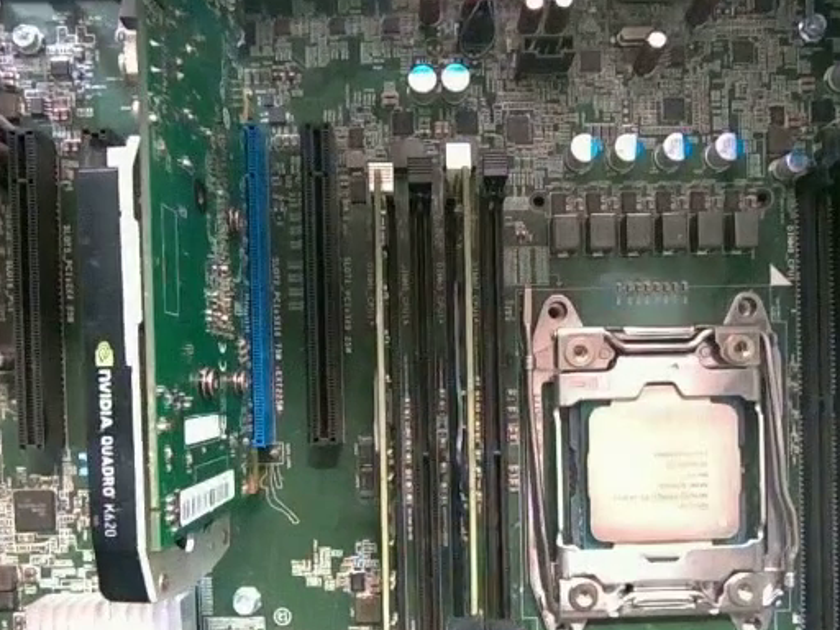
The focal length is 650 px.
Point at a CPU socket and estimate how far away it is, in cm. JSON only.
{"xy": [663, 471], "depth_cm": 18.5}
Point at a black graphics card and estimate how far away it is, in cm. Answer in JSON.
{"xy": [120, 373], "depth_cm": 12.0}
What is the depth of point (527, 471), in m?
0.189
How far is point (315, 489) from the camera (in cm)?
19.0
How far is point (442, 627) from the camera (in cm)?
18.8
